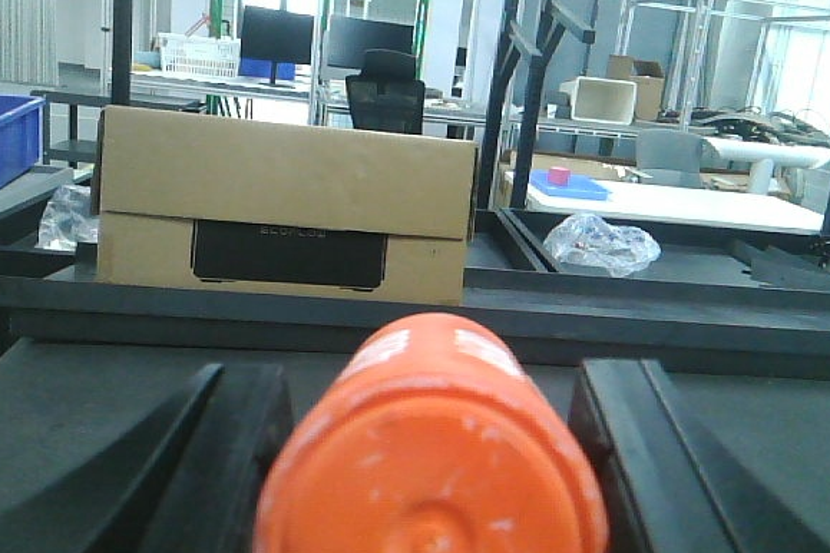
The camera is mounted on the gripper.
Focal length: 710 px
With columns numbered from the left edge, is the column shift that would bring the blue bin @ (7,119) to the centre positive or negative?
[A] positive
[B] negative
[A] positive
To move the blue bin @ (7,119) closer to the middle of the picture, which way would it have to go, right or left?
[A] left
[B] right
[B] right
